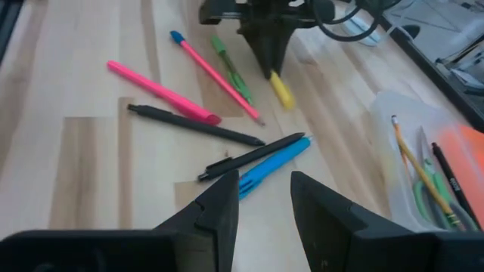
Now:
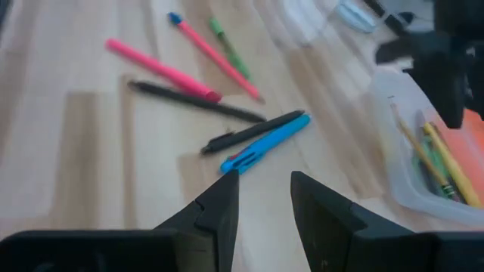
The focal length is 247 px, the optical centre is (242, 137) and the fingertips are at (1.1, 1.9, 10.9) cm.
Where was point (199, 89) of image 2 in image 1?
[198, 112]
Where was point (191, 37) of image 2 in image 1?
[192, 56]
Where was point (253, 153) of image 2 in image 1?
[251, 180]
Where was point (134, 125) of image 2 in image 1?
[132, 152]
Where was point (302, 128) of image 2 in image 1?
[301, 151]
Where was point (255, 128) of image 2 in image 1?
[254, 153]
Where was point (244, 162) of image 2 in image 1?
[242, 189]
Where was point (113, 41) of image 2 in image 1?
[113, 63]
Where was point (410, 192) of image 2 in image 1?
[410, 220]
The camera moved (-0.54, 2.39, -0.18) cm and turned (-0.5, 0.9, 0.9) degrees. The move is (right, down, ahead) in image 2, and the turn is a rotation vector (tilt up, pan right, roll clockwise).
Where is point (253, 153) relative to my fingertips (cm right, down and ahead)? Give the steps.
Match in image 1: (251, 180)
Lens distortion: small
With the camera's turn undone = (251, 180) rotated by (0.5, -0.9, -0.9) degrees = (248, 178)
Disparity in y = 178 − 153 = 25 px
Pixels from centre = 178 − 137 = 41 px
Depth = (focal length × move down − pixels from centre × move ahead) / disparity = (247 × 2.39 − 41 × (-0.18)) / 25 = (590.33 − (-7.38)) / 25 = 597.71 / 25 = 23.9 cm
Right of the camera = (x − centre x) × depth / focal length = (253 − 242) × 23.9 / 247 = 1.1 cm
Down from the camera = (y − centre y) × depth / focal length = (153 − 137) × 23.9 / 247 = 1.5 cm
Offset = (right, down, depth) − fingertips = (1.1, 1.5, 23.9) − (1.1, 1.9, 10.9) = (0.0, -0.4, 13.0) cm
Between the fingers? no
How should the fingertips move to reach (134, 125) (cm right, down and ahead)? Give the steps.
Match in image 1: (132, 152)
Lens distortion: small
With the camera's turn undone = (132, 152) rotated by (0.5, -0.9, -0.9) degrees = (128, 152)
Disparity in y = 152 − 125 = 27 px
Pixels from centre = 152 − 137 = 15 px
Depth = (focal length × move down − pixels from centre × move ahead) / disparity = (247 × 2.39 − 15 × (-0.18)) / 27 = (590.33 − (-2.7)) / 27 = 593.03 / 27 = 22.0 cm
Right of the camera = (x − centre x) × depth / focal length = (134 − 242) × 22.0 / 247 = -9.6 cm
Down from the camera = (y − centre y) × depth / focal length = (125 − 137) × 22.0 / 247 = -1.1 cm
Offset = (right, down, depth) − fingertips = (-9.6, -1.1, 22.0) − (1.1, 1.9, 10.9) = (-10.7, -3.0, 11.1) cm
Between the fingers? no
